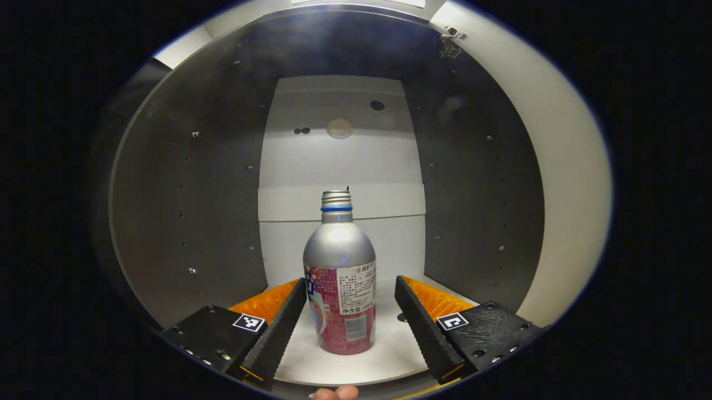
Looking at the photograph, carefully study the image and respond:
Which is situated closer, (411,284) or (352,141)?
(411,284)

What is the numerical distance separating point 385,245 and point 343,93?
38.4cm

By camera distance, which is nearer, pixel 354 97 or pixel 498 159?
pixel 498 159

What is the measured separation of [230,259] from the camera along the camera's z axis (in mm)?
193

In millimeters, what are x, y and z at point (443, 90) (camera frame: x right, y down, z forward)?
(147, -208, 210)

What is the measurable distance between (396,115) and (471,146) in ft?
0.701

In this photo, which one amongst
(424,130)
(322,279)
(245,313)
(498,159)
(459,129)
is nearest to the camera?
(245,313)

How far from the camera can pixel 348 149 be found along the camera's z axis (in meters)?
0.324

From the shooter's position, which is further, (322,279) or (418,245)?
(418,245)

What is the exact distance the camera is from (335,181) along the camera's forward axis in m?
0.313

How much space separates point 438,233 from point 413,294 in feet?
0.669

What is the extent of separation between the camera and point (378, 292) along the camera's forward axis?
0.933 feet

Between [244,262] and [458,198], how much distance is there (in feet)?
1.142

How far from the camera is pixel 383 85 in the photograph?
351 mm

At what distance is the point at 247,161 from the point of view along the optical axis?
260mm

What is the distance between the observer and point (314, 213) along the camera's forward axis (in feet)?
0.988

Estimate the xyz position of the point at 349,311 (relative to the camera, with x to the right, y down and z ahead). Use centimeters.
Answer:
(-0.4, 9.2, 10.8)

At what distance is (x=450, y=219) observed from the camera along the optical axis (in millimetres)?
249

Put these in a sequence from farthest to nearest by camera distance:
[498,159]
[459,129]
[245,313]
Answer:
[459,129], [498,159], [245,313]

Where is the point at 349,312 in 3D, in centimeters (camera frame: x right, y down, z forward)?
(-0.3, 9.3, 10.8)

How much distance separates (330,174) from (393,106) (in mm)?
234

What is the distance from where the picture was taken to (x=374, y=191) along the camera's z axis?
0.319 m

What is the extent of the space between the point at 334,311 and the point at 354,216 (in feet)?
0.692
